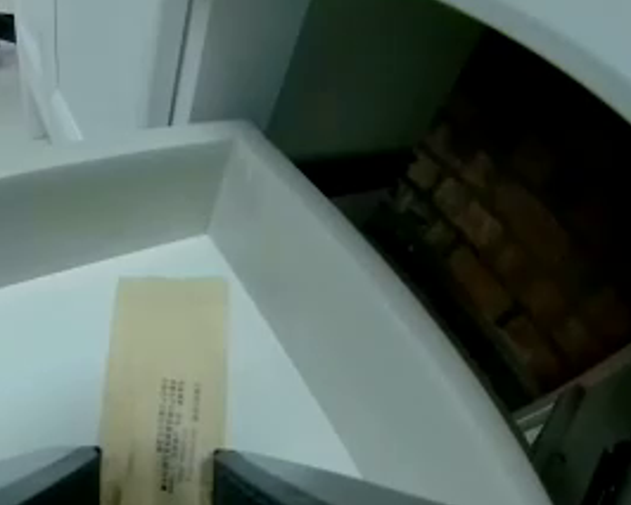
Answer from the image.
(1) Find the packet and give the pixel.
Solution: x=164, y=390
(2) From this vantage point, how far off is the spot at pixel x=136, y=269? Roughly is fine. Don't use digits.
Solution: fourteen centimetres
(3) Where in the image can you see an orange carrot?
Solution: orange carrot not found
